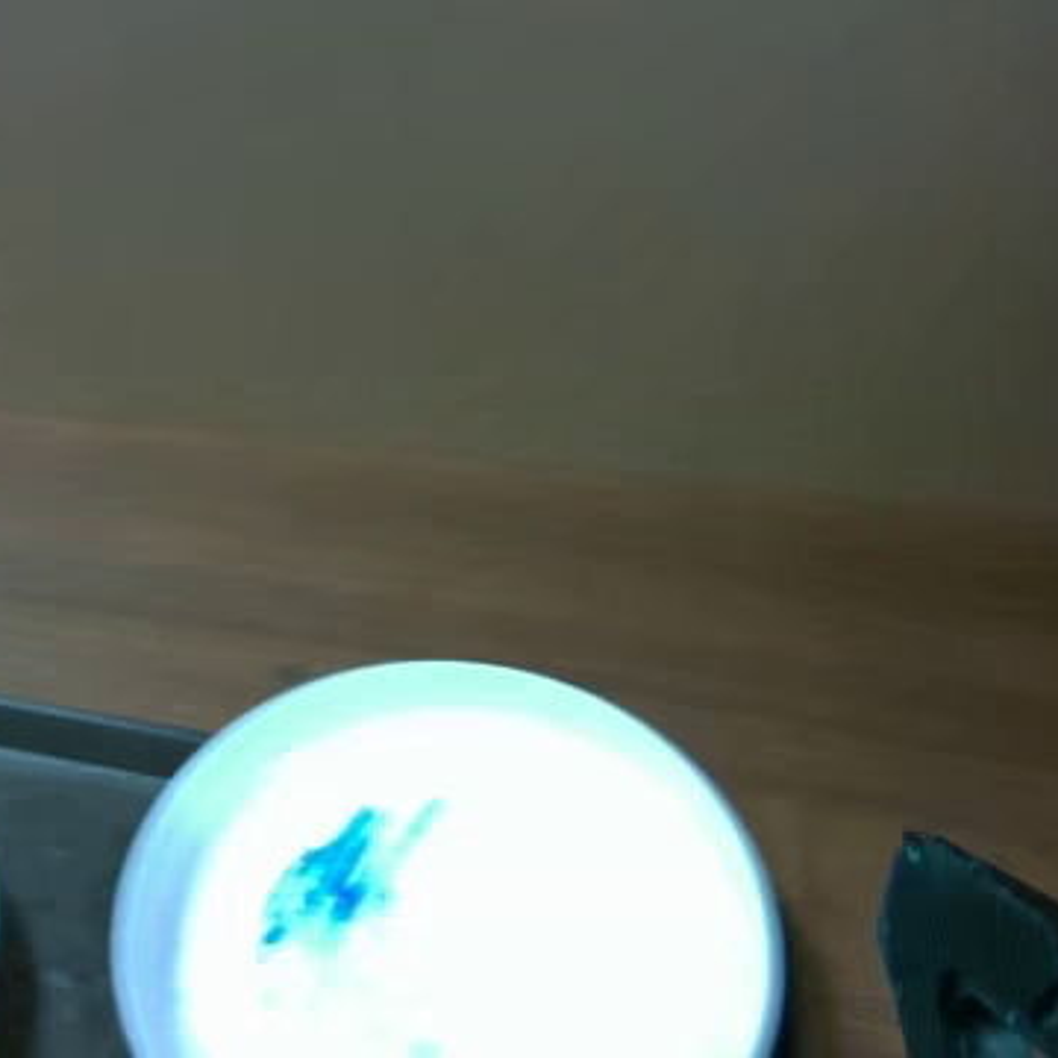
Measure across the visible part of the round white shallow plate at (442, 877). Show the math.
Real span ≈ 18.9 cm
Edge pixels: (127, 859), (759, 859)
Span in the image = 759 − 127 = 632 px
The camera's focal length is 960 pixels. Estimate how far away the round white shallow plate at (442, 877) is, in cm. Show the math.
Distance from the camera = focal length × real span ÷ span in the image = 960 × 18.9 ÷ 632 = 28.7 cm
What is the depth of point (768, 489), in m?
0.61
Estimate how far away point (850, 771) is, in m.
0.38
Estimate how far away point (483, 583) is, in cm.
49.9
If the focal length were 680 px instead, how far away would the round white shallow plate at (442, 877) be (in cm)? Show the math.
Distance from the camera = focal length × real span ÷ span in the image = 680 × 18.9 ÷ 632 = 20.3 cm
